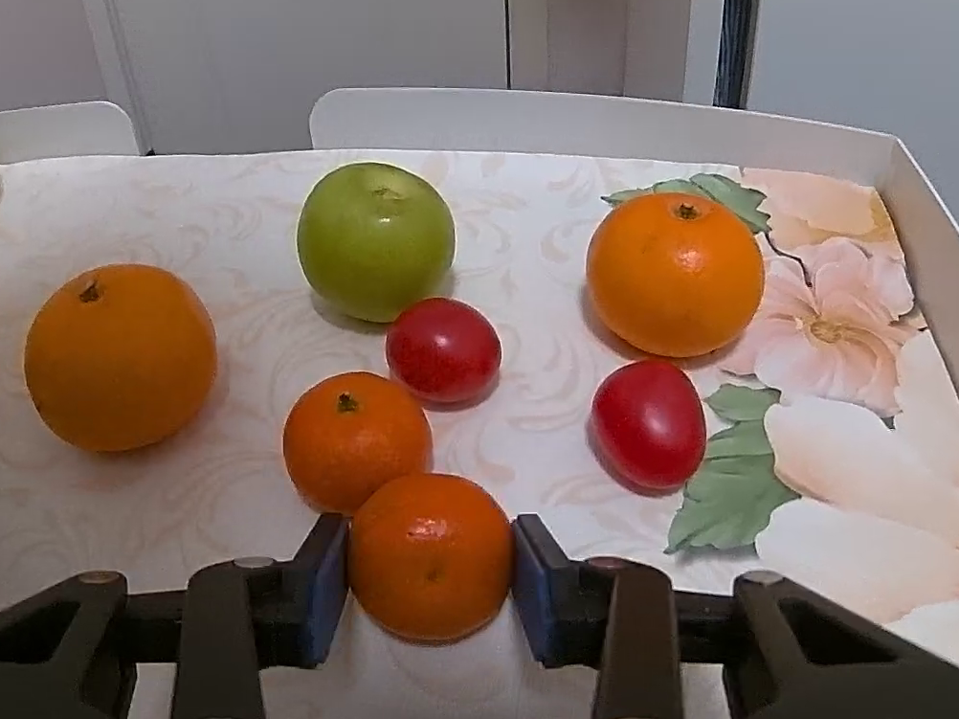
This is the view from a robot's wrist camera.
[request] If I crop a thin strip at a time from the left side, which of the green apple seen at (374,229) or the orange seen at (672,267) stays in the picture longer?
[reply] the orange
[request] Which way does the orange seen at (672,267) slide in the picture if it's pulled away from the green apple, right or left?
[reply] right
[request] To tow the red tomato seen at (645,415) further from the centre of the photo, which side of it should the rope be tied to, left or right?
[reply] right
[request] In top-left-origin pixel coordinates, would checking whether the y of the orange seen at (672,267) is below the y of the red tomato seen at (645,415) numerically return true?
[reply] yes
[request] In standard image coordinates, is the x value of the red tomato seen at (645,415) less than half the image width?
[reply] no
